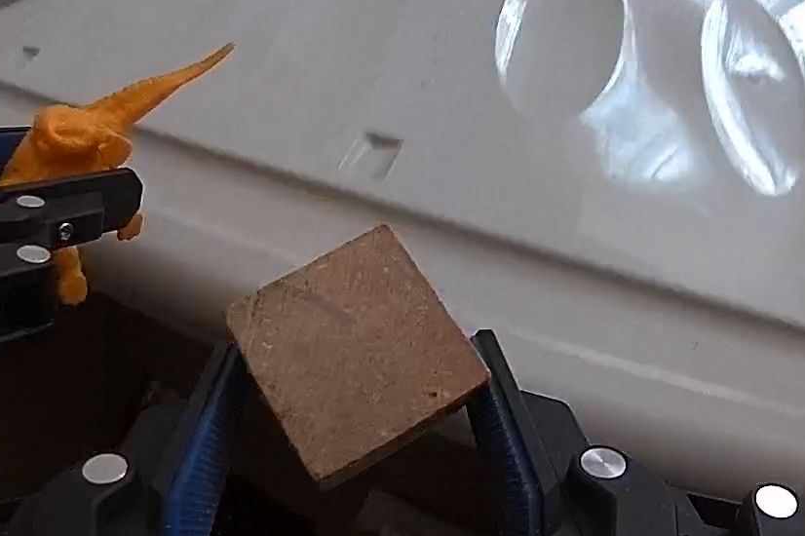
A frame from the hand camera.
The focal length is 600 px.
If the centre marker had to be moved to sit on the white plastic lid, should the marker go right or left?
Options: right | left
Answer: right
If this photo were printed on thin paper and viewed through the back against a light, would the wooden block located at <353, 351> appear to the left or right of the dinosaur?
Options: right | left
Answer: left
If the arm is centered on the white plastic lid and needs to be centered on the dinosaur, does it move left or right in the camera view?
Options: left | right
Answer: left
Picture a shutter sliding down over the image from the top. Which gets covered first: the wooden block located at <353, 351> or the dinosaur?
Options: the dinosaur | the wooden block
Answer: the dinosaur
